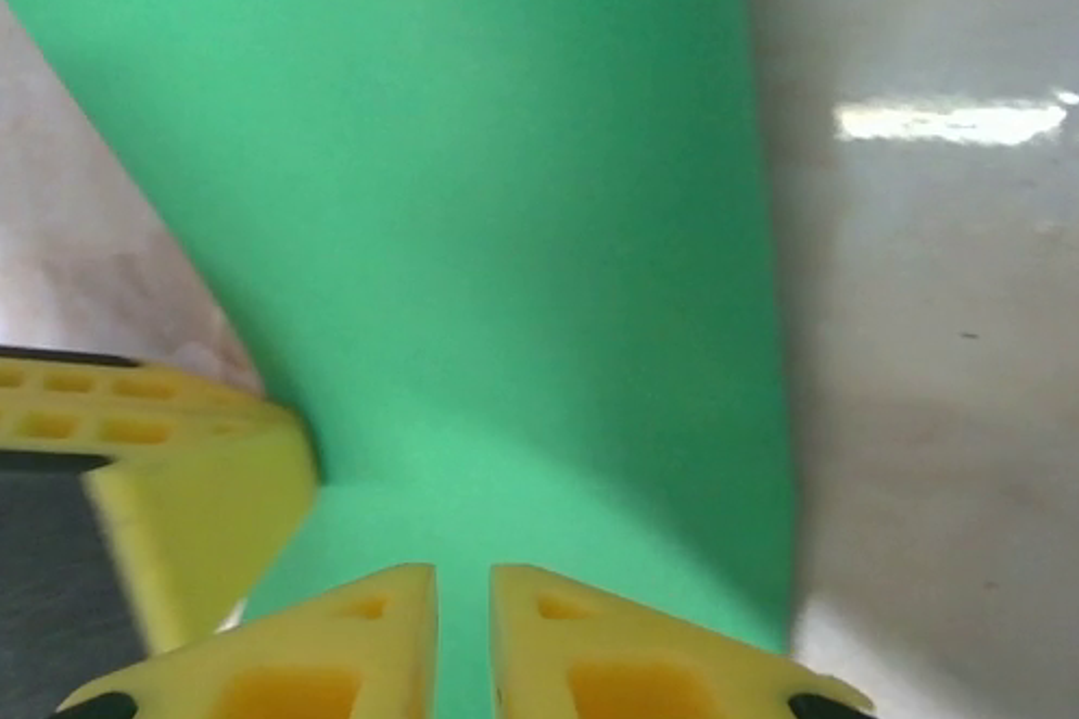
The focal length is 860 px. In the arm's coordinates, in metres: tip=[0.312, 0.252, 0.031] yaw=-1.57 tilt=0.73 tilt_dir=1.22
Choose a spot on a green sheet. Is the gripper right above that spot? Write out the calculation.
Green sheet: at (396, 11)
Spot straight below the gripper: (582, 521)
Gap right in the image ≈ -0.028 m
Gap up in the image ≈ 0.065 m
Image right, in the arm's axes = (cos(yaw), sin(yaw)) = (cos(-1.57), sin(-1.57)) = (0.001, -1.000)
Image up, in the arm's axes = (-sin(yaw), cos(yaw)) = (1.000, 0.001)
Move = gap right * image right + gap up * image up = -0.028 * (0.001, -1.000) + 0.065 * (1.000, 0.001) = (0.065, 0.028) m
Goal = tip + move = (0.312, 0.252) + (0.065, 0.028) = (0.377, 0.280) m
Distance to move = sqrt(0.065^2 + 0.028^2) = 0.071 m
Lined up (within 0.02 m)? 0.071 >= 0.02, so no
